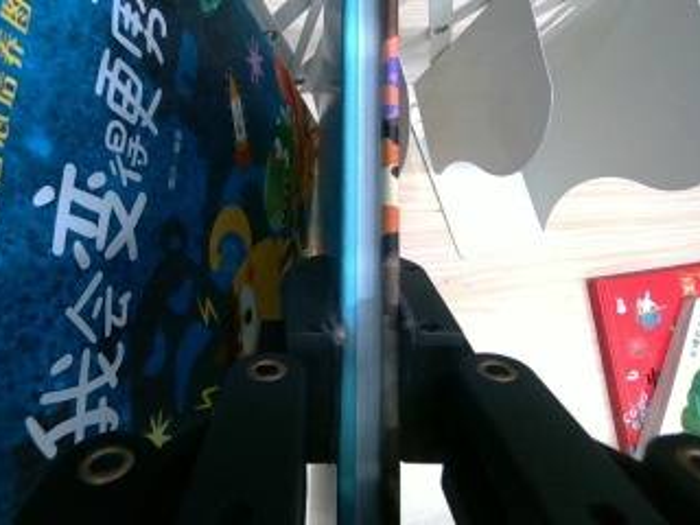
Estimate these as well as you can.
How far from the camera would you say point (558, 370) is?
41 cm from the camera.
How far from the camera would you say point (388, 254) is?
9 cm from the camera.
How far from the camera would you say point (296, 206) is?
30 cm from the camera.
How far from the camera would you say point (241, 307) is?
22 cm from the camera.
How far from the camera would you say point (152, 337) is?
15 cm from the camera.
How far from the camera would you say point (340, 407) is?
8 cm from the camera.
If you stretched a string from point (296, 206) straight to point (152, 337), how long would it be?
Somewhere around 16 cm.
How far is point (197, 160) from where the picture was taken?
18 cm from the camera.
